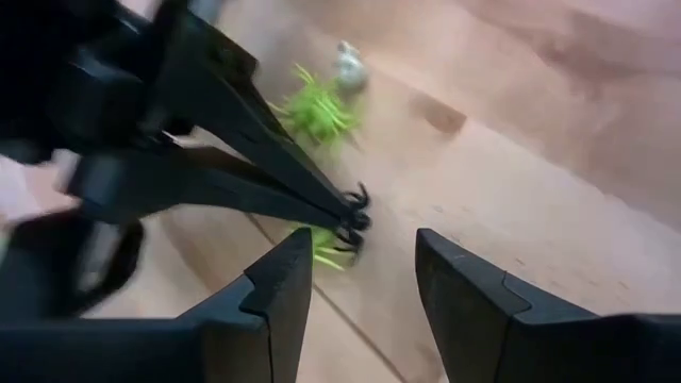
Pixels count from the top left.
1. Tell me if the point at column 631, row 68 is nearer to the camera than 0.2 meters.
Yes
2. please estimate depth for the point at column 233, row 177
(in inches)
4.8
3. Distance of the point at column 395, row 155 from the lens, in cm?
13.0
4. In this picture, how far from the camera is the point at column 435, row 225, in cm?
11.9
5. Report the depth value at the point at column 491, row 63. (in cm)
11.7
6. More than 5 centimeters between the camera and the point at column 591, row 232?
Yes
